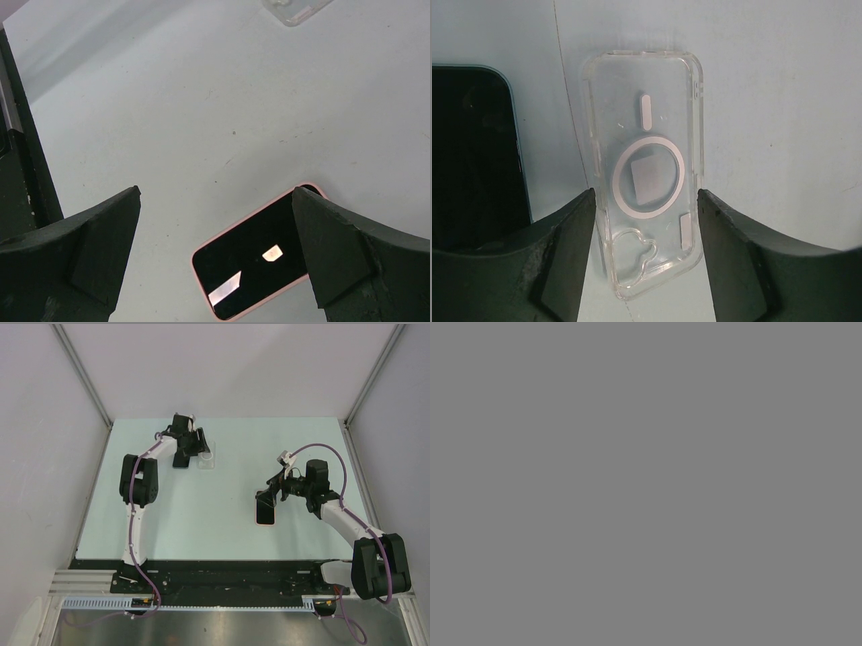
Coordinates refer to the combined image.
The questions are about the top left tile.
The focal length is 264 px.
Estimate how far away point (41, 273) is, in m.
0.067
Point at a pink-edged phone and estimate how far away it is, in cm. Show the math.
Pixel: (259, 272)
Opposite edges: (237, 225), (277, 293)
Apparent span = sqrt((277 - 237)^2 + (293 - 225)^2) = 79 px
Physical span: about 7.3 cm
Depth = focal length * physical span / apparent span = 264 * 7.3 / 79 = 24.4 cm
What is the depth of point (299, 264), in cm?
23.9
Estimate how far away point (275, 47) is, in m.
0.340
